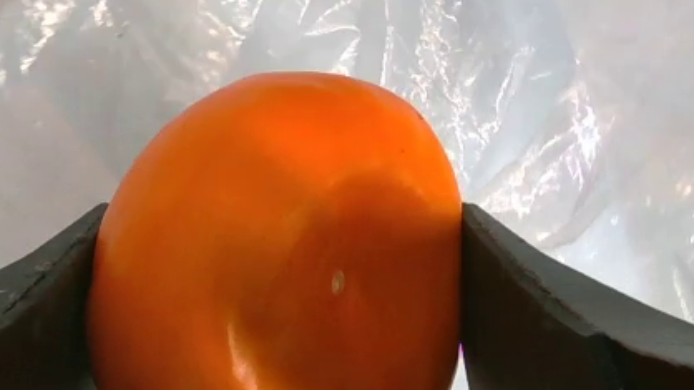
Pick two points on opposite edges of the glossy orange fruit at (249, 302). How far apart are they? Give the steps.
Real size ~ 5.5 cm
Edge pixels: (90, 299), (457, 308)
Apparent size = sqrt((457 - 90)**2 + (308 - 299)**2) = 367 px
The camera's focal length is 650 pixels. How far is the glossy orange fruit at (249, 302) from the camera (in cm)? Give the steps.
Depth = focal length * real size / apparent size = 650 * 5.5 / 367 = 9.7 cm
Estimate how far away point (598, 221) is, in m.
0.261
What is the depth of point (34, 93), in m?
0.183
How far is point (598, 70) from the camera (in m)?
0.253
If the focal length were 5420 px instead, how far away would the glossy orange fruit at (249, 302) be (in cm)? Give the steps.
Depth = focal length * real size / apparent size = 5420 * 5.5 / 367 = 81.2 cm
